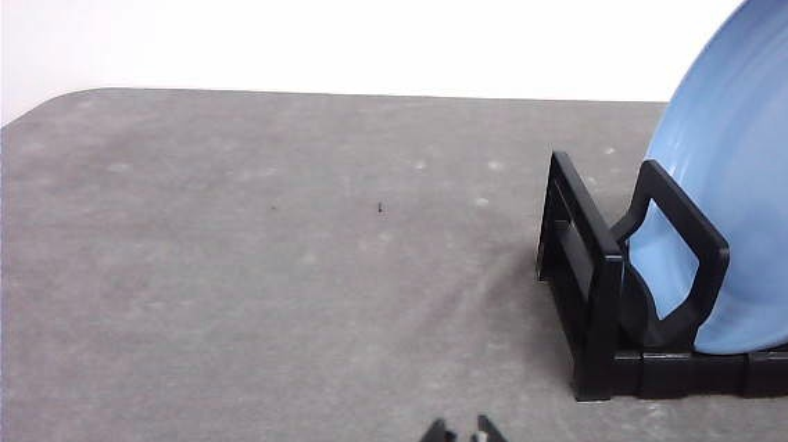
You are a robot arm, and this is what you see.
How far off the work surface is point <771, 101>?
11.4 centimeters.

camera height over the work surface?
20.6 centimeters.

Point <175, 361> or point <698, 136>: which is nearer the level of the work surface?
Point <175, 361>.

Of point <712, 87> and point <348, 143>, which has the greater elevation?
Point <712, 87>.

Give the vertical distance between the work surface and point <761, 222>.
6.7 centimeters.

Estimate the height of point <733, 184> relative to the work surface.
7.1 centimeters.

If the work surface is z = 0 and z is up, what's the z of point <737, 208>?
6.3 centimeters.

